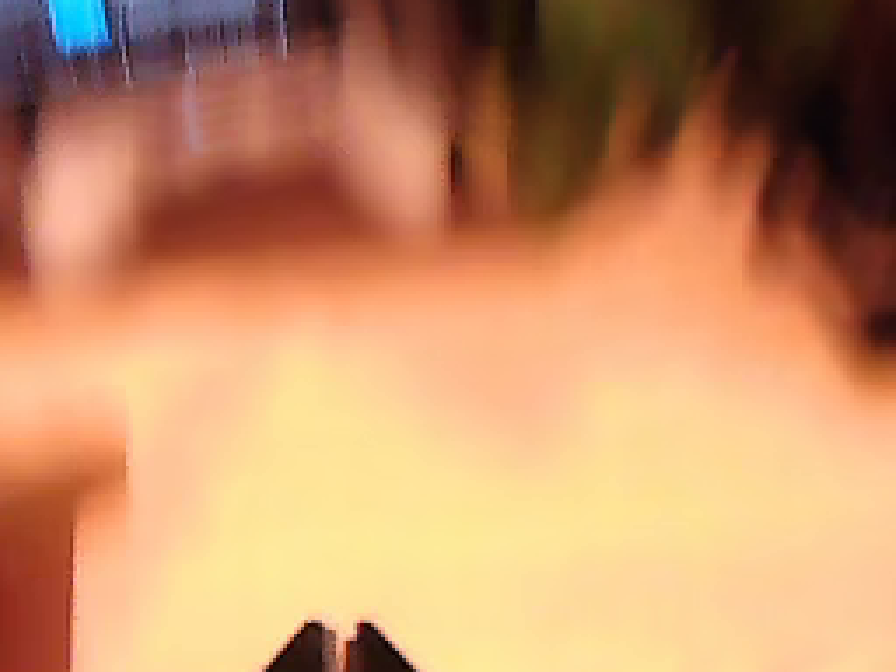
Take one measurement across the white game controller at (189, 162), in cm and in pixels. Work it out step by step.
True size ≈ 15.1 cm
Edge pixels: (27, 186), (450, 126)
Size in the image = sqrt((450 - 27)^2 + (186 - 126)^2) = 427 px
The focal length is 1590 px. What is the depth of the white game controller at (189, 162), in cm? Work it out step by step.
Depth = focal length * true size / size in the image = 1590 * 15.1 / 427 = 56.2 cm
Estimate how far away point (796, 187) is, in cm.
50.5
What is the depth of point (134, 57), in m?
0.438
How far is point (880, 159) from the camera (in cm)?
45.5
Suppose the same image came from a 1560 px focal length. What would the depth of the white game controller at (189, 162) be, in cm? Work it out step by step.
Depth = focal length * true size / size in the image = 1560 * 15.1 / 427 = 55.2 cm
